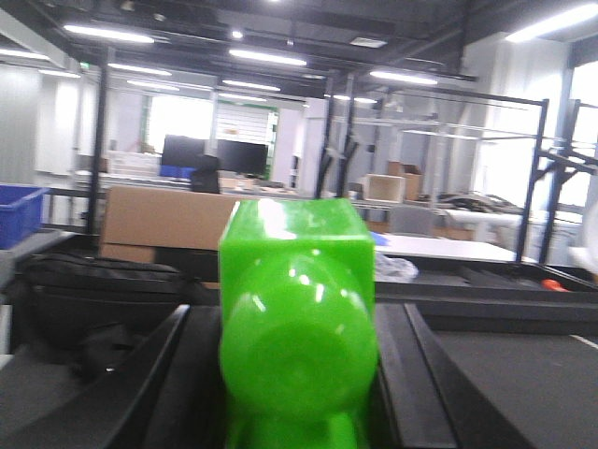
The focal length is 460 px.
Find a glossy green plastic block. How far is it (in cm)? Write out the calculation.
Location: (297, 271)
Endpoints: (221, 324), (373, 323)
Apparent size = √((373 - 221)² + (324 - 323)²) = 152 px
Real size ≈ 2.9 cm
Depth = focal length · real size / apparent size = 460 · 2.9 / 152 = 8.8 cm
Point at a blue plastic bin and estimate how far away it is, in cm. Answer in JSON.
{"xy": [17, 213], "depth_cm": 148.4}
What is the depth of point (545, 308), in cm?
116.2
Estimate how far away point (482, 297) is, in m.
1.40
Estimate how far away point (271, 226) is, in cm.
9.9
